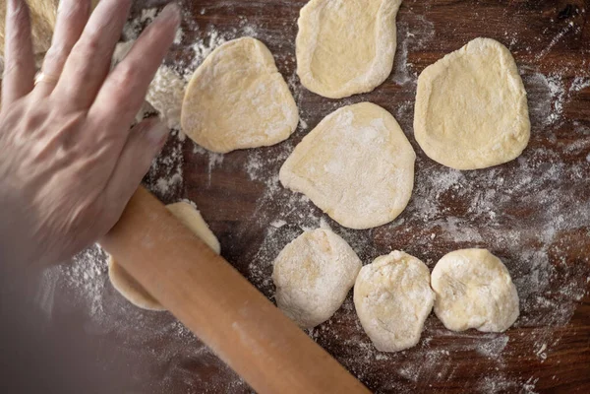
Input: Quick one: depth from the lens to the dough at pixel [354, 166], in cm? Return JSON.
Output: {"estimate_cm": 56.9}
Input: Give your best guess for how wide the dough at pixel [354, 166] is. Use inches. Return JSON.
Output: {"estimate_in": 3.4}
